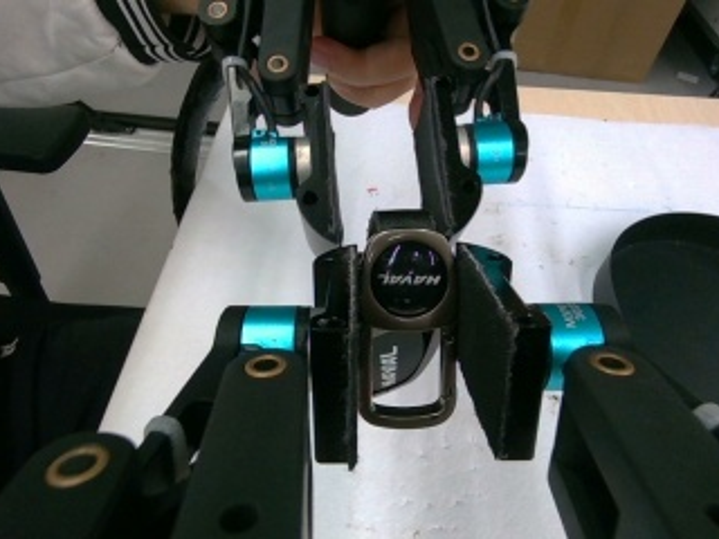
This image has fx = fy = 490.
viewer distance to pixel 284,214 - 38.2 centimeters
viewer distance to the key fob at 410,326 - 9.2 centimeters
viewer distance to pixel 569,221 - 38.9 centimeters
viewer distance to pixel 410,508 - 24.8 centimeters
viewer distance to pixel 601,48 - 181.5 centimeters
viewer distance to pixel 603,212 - 39.8 centimeters
